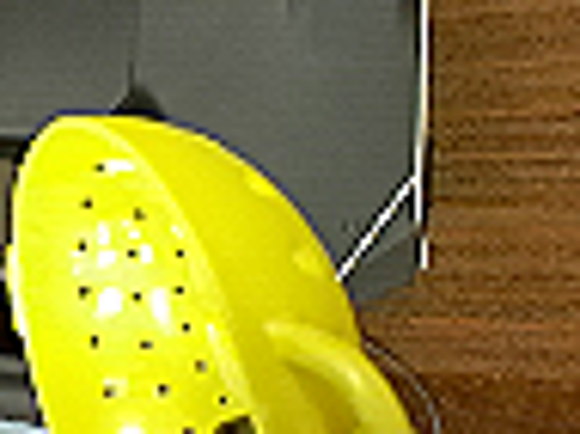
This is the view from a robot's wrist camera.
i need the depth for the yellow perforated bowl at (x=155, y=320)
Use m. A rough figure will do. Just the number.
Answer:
0.19
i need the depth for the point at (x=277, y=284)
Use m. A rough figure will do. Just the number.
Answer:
0.13
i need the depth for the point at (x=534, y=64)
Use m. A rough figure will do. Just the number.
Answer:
0.69
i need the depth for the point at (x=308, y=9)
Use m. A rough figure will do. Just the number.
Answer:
0.43
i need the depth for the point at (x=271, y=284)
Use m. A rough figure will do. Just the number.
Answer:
0.13
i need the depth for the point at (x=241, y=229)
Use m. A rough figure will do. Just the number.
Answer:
0.14
